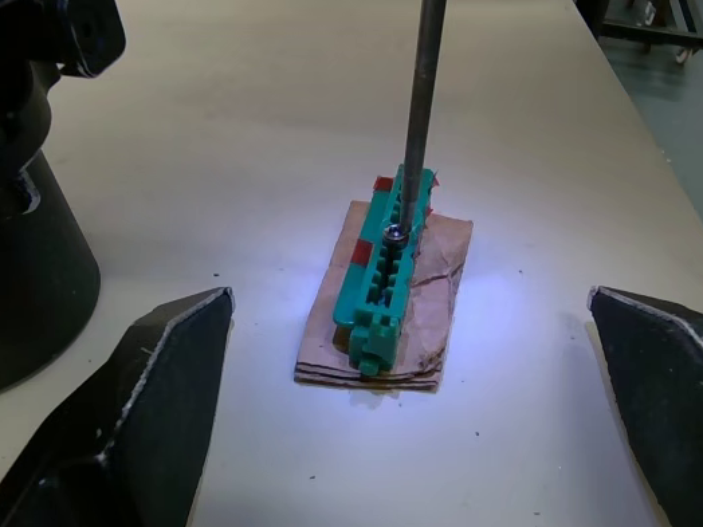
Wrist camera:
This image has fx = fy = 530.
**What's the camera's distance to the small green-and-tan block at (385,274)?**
Maybe 10.2 centimetres.

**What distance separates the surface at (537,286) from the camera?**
11.4 centimetres, roughly.

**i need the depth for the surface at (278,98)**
Somewhere near 16.9 centimetres.

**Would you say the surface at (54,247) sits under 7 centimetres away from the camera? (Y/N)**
N.

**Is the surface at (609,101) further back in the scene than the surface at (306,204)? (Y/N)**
Y.

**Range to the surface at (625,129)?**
16.0 centimetres, roughly.

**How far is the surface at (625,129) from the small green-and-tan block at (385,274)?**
Best guess: 10.7 centimetres.

